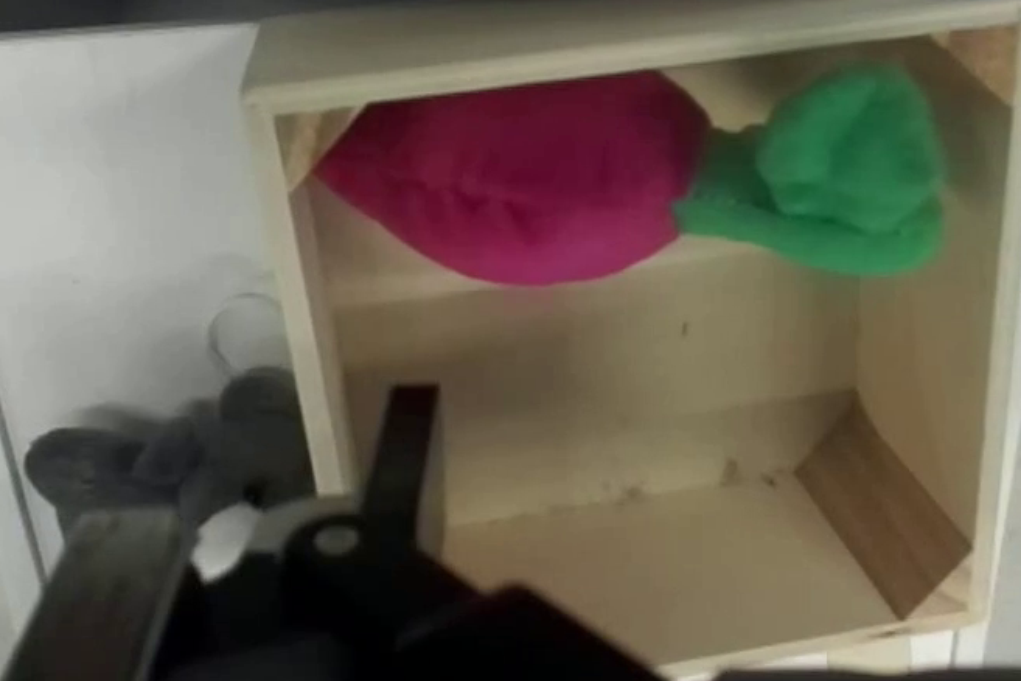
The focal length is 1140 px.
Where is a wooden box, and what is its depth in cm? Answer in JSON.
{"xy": [721, 409], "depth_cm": 27.9}
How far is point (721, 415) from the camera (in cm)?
28.0
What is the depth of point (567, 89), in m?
0.195
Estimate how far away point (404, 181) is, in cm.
20.0
